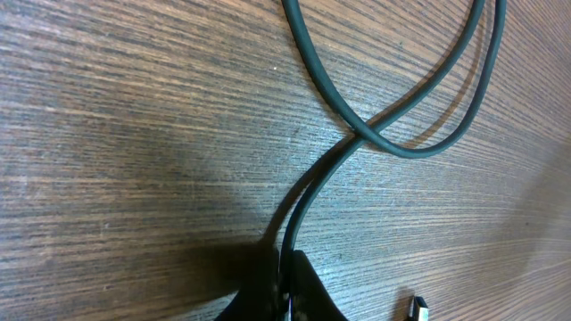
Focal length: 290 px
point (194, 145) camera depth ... 0.076 m.
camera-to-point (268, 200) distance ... 0.093 m.
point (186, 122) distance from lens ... 0.074 m.
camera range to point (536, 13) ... 0.169 m.
